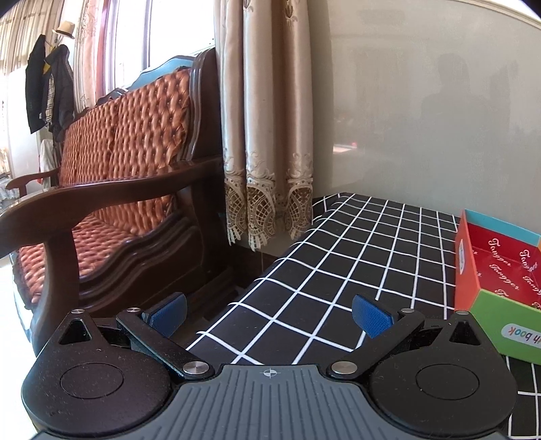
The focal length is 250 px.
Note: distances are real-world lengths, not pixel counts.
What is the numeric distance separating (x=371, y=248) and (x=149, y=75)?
0.92 metres

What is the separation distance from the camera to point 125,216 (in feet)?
2.56

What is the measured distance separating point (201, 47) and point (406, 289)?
1037mm

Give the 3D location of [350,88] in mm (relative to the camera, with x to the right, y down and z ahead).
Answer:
(189, -343, 507)

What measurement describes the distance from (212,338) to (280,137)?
1.565 feet

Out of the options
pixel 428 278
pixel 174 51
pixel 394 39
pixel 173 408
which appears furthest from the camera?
pixel 174 51

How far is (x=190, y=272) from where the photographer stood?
647 millimetres

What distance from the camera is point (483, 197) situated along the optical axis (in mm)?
422

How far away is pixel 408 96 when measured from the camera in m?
0.44

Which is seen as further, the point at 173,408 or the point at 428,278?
the point at 428,278

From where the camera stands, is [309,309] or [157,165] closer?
[309,309]

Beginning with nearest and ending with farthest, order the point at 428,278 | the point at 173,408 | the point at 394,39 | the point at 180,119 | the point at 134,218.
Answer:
the point at 173,408
the point at 428,278
the point at 394,39
the point at 180,119
the point at 134,218

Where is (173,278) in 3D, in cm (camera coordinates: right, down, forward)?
(-24.3, 11.1, 59.8)

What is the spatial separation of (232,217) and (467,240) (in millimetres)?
484

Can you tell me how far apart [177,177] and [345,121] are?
408 millimetres

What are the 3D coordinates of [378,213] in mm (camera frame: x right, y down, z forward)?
(203, -39, 444)

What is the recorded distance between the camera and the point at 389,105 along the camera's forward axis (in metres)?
0.48

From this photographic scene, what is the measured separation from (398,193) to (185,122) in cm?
56.2

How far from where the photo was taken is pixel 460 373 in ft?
0.15

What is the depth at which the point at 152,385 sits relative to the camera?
50mm

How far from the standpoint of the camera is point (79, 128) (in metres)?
1.05

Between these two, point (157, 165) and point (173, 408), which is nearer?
point (173, 408)

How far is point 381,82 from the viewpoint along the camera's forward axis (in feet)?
1.51
